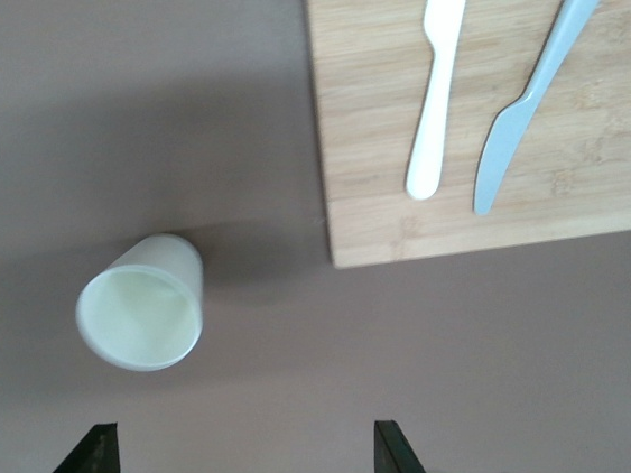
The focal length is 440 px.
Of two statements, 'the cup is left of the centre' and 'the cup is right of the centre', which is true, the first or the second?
the first

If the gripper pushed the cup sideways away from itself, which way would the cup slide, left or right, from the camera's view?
left

